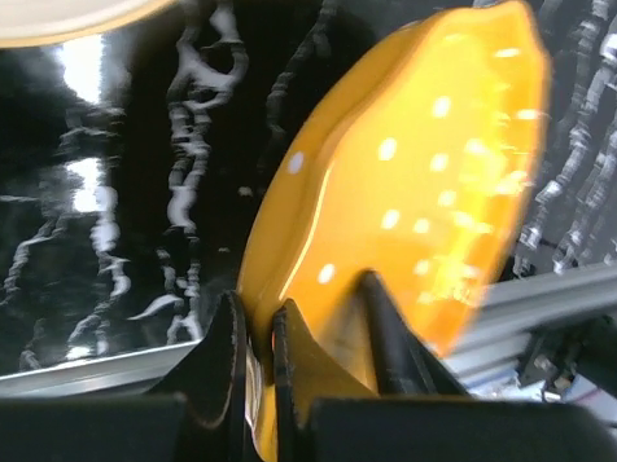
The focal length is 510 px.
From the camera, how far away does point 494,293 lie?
1.320ft

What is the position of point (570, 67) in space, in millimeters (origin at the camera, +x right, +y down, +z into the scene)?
(165, -103, 329)

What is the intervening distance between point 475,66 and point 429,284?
8.2 cm

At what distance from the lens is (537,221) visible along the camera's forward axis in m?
0.391

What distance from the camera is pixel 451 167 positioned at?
0.189 metres

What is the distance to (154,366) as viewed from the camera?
0.247m

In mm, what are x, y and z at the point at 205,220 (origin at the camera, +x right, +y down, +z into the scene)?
(-47, -5, 226)

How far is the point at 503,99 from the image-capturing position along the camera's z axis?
18.9 centimetres

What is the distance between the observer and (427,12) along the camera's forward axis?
0.806 feet

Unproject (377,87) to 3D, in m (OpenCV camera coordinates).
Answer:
(0.018, -0.039, 0.138)

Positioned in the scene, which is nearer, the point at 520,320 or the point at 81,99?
the point at 81,99

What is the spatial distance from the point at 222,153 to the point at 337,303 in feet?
0.282

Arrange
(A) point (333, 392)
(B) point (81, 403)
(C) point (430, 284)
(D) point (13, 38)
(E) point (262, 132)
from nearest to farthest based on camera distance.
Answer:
(B) point (81, 403)
(A) point (333, 392)
(D) point (13, 38)
(C) point (430, 284)
(E) point (262, 132)

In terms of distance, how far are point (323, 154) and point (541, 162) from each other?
274 millimetres

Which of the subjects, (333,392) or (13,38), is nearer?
(333,392)

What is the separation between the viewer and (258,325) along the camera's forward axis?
112 mm

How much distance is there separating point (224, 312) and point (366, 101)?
0.218ft

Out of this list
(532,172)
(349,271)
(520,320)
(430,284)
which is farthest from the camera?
(520,320)

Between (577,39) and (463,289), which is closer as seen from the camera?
(463,289)

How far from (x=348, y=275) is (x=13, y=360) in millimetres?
146

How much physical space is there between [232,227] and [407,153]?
9.9 centimetres

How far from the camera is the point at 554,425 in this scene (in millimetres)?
34

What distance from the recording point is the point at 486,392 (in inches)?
18.68
